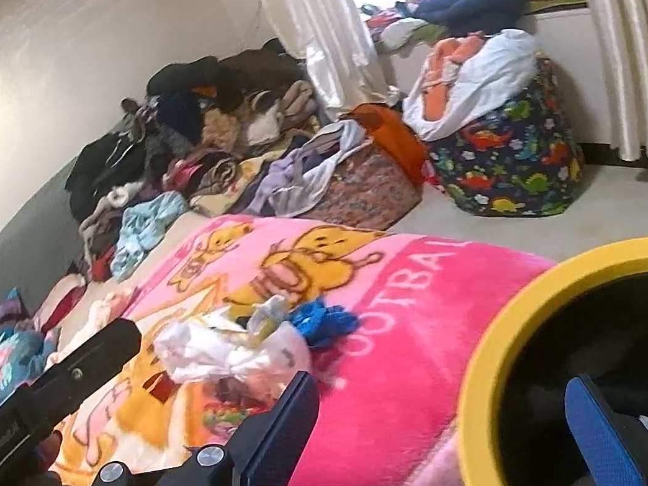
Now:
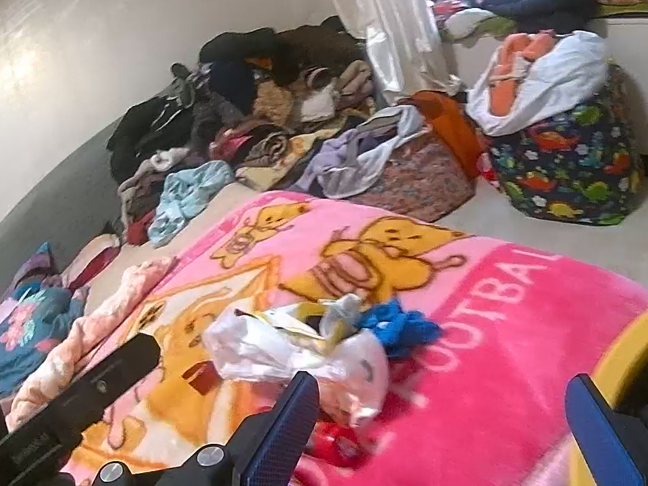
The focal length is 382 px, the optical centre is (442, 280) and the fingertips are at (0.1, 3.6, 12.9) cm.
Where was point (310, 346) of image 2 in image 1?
[240, 341]
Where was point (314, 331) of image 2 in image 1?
[242, 328]
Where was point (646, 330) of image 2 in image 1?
[537, 294]
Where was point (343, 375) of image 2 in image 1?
[267, 363]
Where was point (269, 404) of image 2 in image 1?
[214, 401]
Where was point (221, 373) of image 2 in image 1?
[174, 378]
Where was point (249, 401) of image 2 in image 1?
[200, 401]
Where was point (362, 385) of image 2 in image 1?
[284, 371]
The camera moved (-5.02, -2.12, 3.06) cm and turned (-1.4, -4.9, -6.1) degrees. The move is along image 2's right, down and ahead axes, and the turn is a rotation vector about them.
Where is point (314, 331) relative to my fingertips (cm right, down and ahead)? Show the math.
In image 1: (242, 328)
Lens distortion: too large to triangulate
Depth by eye ~ 26.0 cm
Right of the camera ~ -9.1 cm
Down from the camera ~ 3.6 cm
From the fingertips = (right, down, depth) - fingertips = (-9.1, 3.6, 26.0) - (0.1, 3.6, 12.9) = (-9.2, 0.0, 13.1) cm
Is that point where the fingertips would close? no
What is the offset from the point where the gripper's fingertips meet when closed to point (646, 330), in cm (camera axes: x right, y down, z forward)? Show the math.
In image 1: (537, 294)
Lens distortion: too large to triangulate
Depth by eye ~ 23.4 cm
Right of the camera ~ 14.0 cm
Down from the camera ~ 3.4 cm
From the fingertips = (right, down, depth) - fingertips = (14.0, 3.4, 23.4) - (0.1, 3.6, 12.9) = (13.9, -0.2, 10.5) cm
Is that point where the fingertips would close? no
